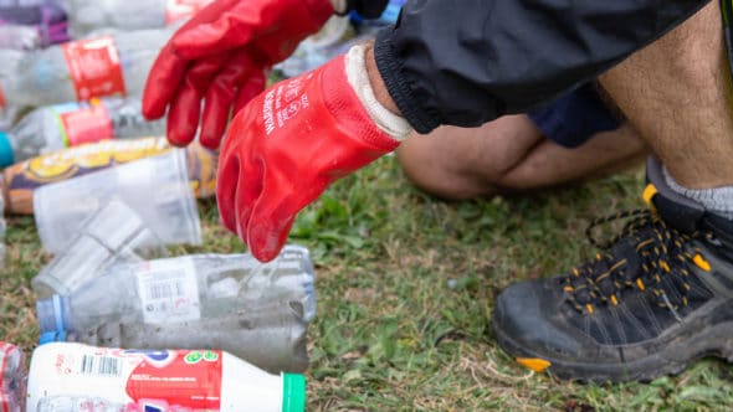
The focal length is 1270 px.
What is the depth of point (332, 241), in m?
1.27
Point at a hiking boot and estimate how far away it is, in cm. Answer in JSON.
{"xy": [669, 295], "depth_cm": 111.8}
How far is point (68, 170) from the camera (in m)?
1.29
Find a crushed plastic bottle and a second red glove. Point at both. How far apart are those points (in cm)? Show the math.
Crushed plastic bottle: pixel (195, 307), depth ≈ 107.1 cm
Second red glove: pixel (292, 153), depth ≈ 96.5 cm
Offset across the image ≈ 15.7 cm
Depth offset = 107.1 - 96.5 = 10.6 cm
Total distance = sqrt(offset across the image^2 + depth offset^2) = sqrt(15.7^2 + 10.6^2) = 18.9 cm
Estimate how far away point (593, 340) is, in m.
1.12
